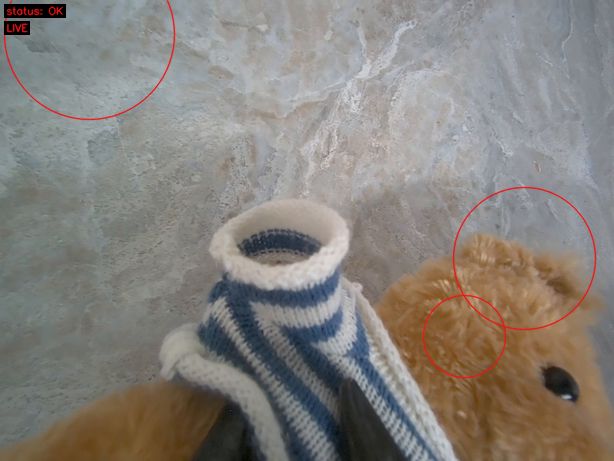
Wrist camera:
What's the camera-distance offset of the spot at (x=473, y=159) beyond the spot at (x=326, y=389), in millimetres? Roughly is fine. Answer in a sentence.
With the spot at (x=326, y=389) set to zero depth, the spot at (x=473, y=159) sits at 167mm.
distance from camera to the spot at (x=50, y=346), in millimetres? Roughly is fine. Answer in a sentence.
The z-distance from the camera to the spot at (x=50, y=346) is 124mm.
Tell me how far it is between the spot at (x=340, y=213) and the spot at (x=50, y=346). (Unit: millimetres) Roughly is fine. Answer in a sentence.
The direct distance between the spot at (x=340, y=213) and the spot at (x=50, y=346) works out to 185mm.
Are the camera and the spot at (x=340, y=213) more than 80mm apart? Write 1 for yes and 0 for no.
1
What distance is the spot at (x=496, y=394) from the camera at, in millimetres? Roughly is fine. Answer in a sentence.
The z-distance from the camera to the spot at (x=496, y=394) is 100mm.
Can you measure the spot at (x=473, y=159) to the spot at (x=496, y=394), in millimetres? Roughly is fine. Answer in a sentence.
The actual distance between the spot at (x=473, y=159) and the spot at (x=496, y=394) is close to 205mm.
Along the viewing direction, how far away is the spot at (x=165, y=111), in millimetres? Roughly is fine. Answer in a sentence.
From the lens, the spot at (x=165, y=111) is about 166mm away.
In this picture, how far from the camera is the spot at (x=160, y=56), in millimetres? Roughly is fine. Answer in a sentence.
The estimated depth of the spot at (x=160, y=56) from the camera is 172mm.
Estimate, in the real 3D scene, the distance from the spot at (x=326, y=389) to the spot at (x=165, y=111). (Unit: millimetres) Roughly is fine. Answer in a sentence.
Measured point to point, the spot at (x=326, y=389) and the spot at (x=165, y=111) are 176mm apart.
